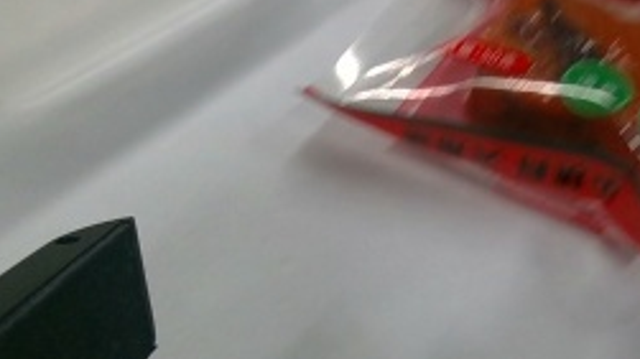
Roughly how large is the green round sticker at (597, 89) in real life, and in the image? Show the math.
Physical span ≈ 1.6 cm
Edge pixels: (567, 89), (633, 89)
Span in the image = 633 - 567 = 66 px
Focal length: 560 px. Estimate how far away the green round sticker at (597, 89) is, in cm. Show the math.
Depth = focal length × physical span / span in the image = 560 × 1.6 / 66 = 13.6 cm
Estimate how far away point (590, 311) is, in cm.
13.5
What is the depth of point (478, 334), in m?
0.132
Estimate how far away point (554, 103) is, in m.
0.137
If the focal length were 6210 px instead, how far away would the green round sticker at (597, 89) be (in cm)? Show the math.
Depth = focal length × physical span / span in the image = 6210 × 1.6 / 66 = 150.5 cm
